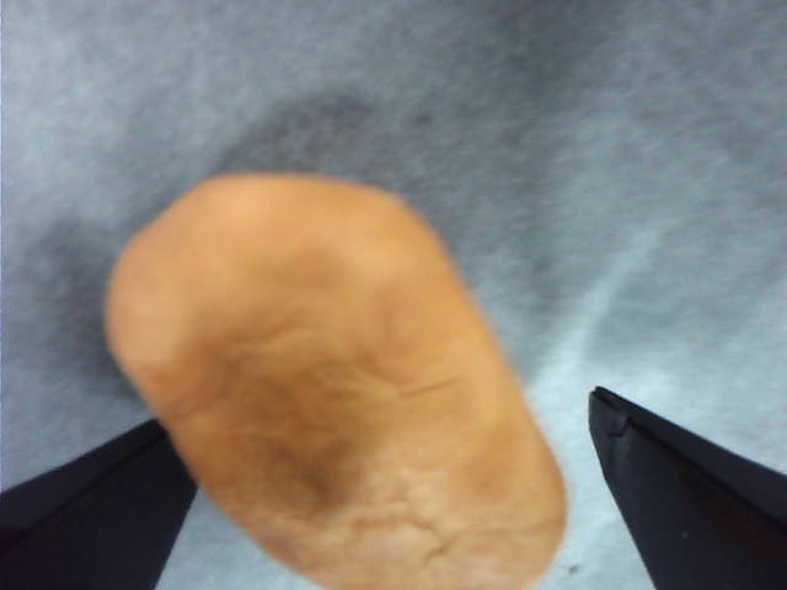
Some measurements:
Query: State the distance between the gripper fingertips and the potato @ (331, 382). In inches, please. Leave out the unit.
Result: 1.5
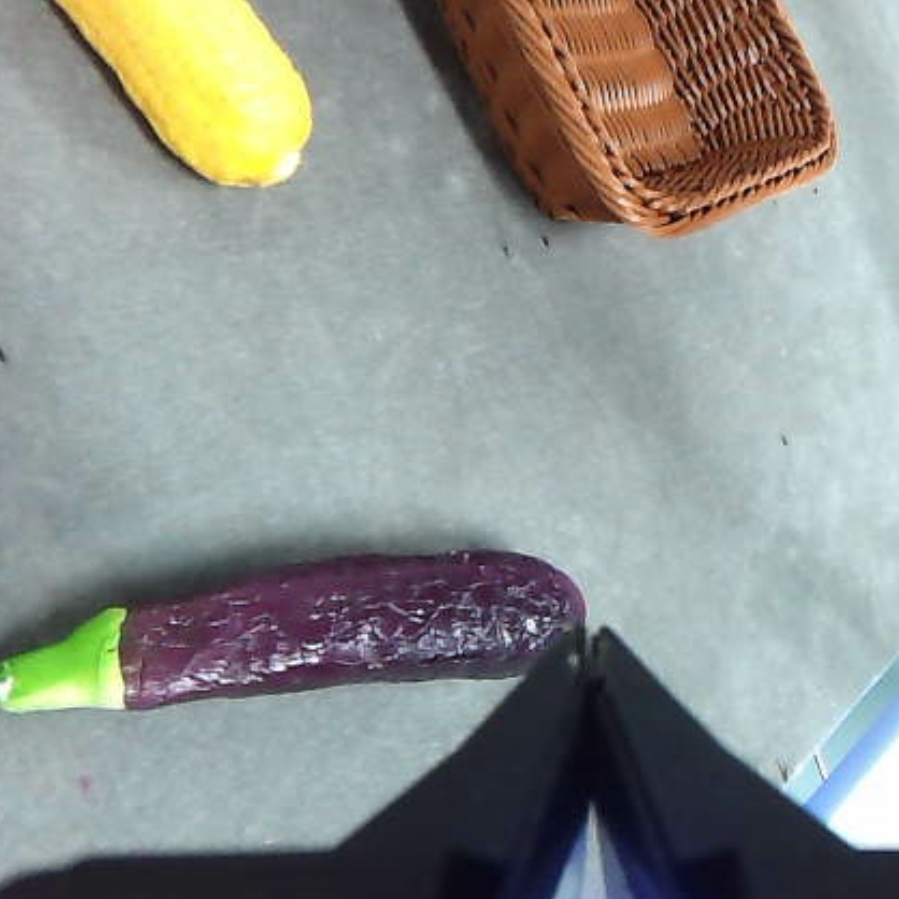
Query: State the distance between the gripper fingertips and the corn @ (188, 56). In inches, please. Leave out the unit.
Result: 9.1
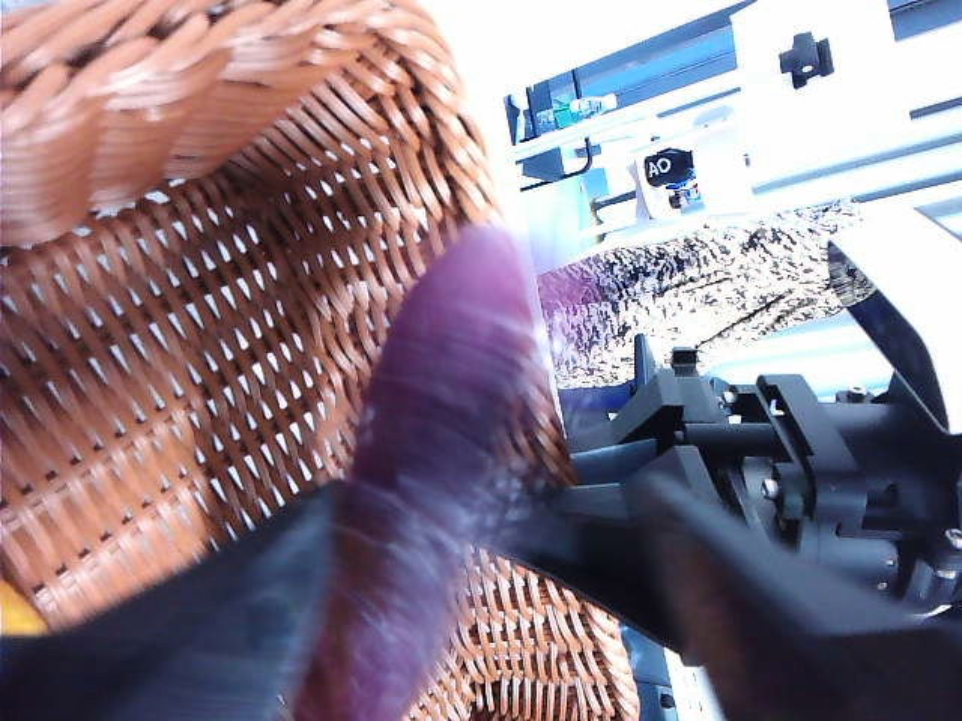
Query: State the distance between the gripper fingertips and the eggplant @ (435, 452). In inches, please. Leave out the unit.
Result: 0.7
